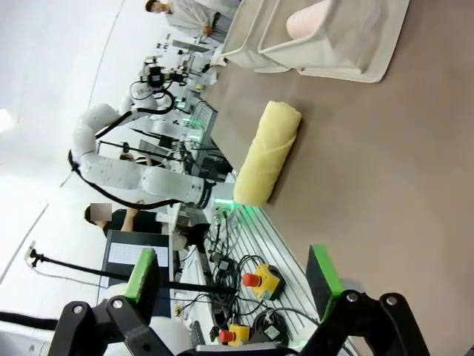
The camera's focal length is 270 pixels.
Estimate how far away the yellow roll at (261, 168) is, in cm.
55.0
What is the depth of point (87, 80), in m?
4.021
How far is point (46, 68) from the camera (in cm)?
362.7
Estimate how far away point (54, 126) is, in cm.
408.4
